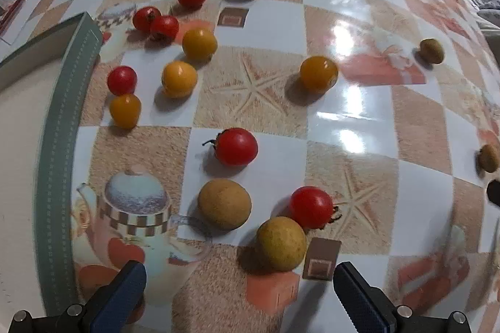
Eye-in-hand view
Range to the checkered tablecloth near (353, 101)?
12.2 cm
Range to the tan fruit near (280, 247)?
9.9 cm
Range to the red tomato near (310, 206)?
10.2 cm
